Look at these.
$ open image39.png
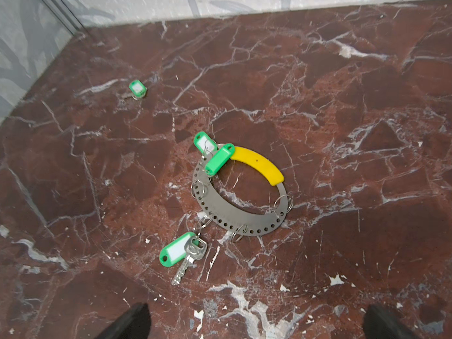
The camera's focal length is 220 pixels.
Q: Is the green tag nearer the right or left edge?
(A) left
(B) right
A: (A) left
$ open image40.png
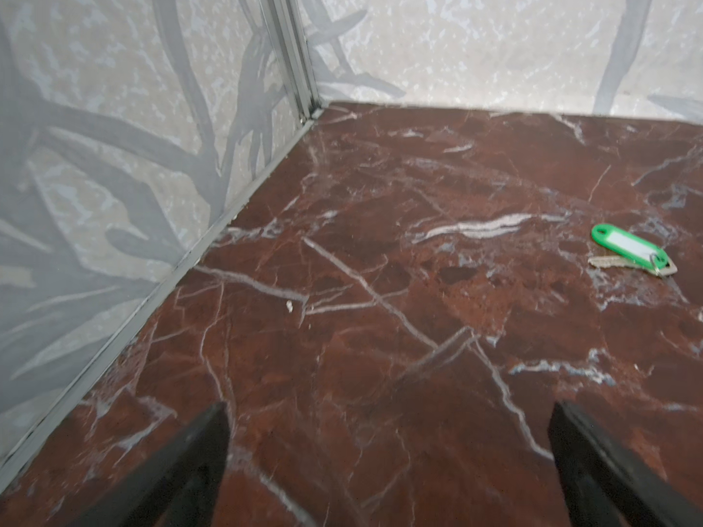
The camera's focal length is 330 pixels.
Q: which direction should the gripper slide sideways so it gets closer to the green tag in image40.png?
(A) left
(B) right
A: (B) right
